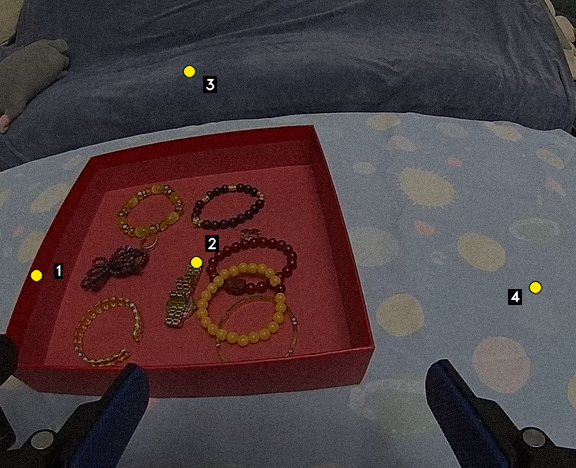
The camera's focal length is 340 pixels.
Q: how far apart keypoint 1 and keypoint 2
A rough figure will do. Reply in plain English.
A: My estimate is 14 centimeters.
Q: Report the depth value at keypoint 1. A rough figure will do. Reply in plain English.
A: 22 centimeters from the camera.
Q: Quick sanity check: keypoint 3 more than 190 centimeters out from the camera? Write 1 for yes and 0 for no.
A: 0
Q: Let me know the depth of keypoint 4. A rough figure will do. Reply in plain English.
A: Its depth is about 24 centimeters.
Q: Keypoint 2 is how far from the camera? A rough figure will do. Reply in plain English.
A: Keypoint 2 sits about 27 centimeters away.
